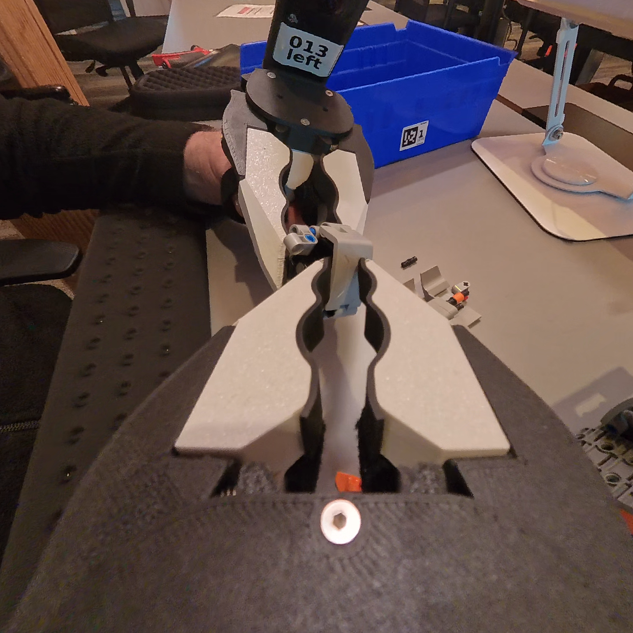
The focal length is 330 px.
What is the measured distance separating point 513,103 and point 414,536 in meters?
0.690

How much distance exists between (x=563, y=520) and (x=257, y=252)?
155mm

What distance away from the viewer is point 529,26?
163.5 centimetres

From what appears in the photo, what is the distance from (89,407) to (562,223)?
1.415 feet

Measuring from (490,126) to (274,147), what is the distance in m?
0.439

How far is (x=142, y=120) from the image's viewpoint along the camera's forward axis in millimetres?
306

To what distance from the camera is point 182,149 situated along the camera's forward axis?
0.291m

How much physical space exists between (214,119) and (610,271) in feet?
1.871

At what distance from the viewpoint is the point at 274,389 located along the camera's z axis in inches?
3.04

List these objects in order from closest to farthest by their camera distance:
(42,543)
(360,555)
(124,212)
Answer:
(360,555)
(42,543)
(124,212)

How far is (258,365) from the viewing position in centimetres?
8.4

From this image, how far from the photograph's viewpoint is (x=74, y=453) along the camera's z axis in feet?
0.666

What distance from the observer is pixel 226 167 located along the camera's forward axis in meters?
0.261

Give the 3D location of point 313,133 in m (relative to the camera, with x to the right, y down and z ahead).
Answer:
(-0.001, -0.118, 0.205)

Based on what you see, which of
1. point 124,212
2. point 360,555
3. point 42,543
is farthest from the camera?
point 124,212

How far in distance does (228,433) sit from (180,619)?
0.028 meters

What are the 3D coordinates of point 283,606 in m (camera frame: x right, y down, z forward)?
(-0.004, 0.036, 0.045)

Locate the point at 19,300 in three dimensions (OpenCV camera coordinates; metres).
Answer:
(-0.272, -0.018, 0.333)

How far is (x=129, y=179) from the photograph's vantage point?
30.8cm

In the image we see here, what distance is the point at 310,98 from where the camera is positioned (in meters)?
0.212

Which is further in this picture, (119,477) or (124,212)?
(124,212)

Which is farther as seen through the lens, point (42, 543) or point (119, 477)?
point (42, 543)
